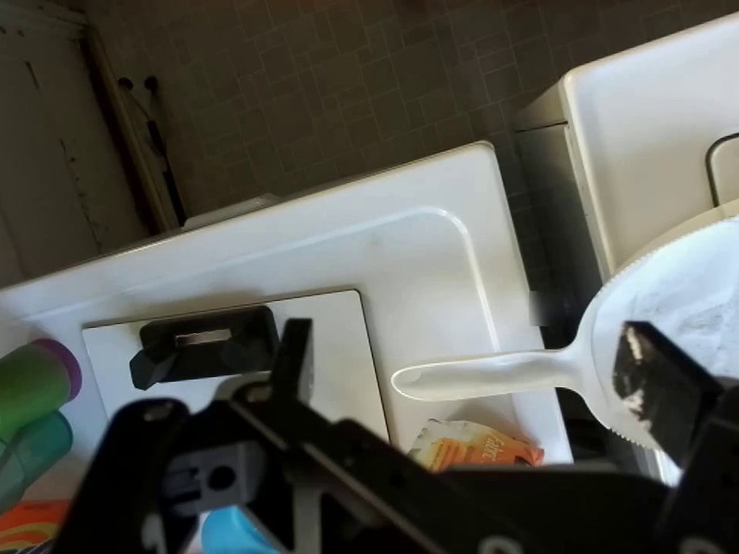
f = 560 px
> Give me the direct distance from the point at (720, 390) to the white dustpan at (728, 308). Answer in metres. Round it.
0.38 m
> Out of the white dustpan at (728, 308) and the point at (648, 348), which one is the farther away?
the white dustpan at (728, 308)
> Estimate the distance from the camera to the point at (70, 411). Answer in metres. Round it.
0.62 m
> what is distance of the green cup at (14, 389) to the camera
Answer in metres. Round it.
0.54 m
